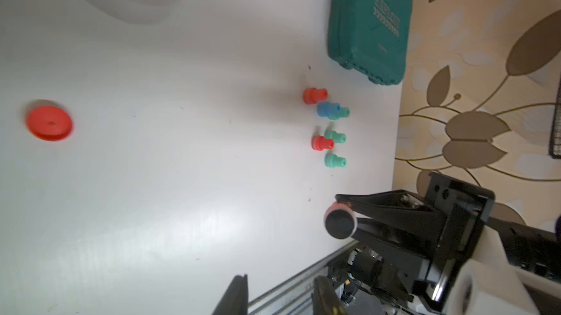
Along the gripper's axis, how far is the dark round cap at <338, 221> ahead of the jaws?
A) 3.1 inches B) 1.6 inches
A
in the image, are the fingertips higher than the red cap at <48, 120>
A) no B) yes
A
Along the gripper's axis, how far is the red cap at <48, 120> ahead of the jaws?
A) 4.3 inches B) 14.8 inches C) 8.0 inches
A
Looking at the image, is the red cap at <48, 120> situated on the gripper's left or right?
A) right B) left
B
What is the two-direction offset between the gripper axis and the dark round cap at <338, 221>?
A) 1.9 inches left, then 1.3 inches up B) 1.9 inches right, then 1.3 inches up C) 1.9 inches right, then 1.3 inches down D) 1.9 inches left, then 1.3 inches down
C
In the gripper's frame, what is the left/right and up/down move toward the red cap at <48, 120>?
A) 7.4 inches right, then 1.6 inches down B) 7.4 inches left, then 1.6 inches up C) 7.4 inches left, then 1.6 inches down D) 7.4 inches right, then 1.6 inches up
B
